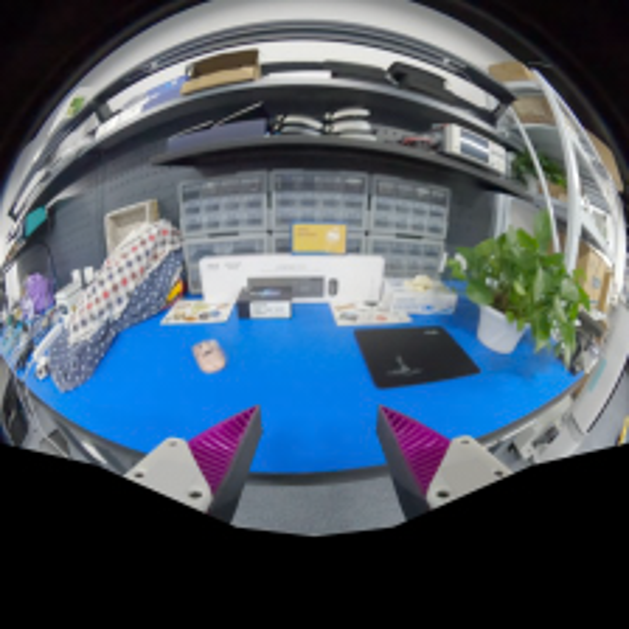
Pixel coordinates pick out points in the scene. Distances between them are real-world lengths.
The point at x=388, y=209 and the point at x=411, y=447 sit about 71 centimeters from each other.
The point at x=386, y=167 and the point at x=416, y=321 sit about 56 centimeters from each other.
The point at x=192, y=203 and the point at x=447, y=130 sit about 75 centimeters from each other.
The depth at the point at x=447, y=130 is 42 centimeters.
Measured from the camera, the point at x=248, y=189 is 62 centimeters away.
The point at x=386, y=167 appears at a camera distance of 75 centimeters.
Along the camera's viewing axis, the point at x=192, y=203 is 63 centimeters out.
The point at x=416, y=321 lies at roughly 64 centimeters from the camera.
